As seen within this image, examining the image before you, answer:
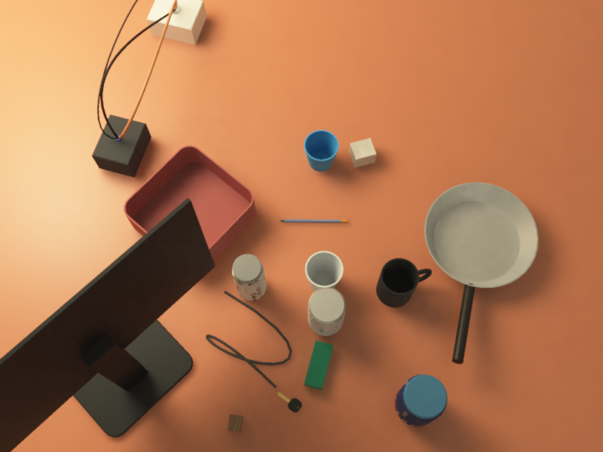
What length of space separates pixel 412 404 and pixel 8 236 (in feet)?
3.050

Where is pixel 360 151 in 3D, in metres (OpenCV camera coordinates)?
(0.132, -0.167, 1.564)

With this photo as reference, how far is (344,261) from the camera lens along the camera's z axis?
4.960 ft

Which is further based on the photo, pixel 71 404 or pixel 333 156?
pixel 333 156

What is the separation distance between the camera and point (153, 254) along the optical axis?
1093 millimetres

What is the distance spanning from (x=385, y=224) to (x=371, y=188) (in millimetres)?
91

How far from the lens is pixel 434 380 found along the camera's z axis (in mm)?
1295

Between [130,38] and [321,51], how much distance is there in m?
0.472

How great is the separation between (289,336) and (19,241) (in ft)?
2.047

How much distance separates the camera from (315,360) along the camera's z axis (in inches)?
55.57

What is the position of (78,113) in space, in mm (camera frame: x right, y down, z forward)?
(-522, -264, 1649)

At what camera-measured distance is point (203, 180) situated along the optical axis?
5.185ft

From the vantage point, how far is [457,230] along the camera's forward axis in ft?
5.029

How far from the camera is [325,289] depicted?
1.374 m

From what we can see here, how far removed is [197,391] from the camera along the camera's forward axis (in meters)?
1.411

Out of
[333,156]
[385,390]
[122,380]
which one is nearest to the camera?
[122,380]

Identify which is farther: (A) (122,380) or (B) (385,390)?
(B) (385,390)

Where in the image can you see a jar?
[420,400]
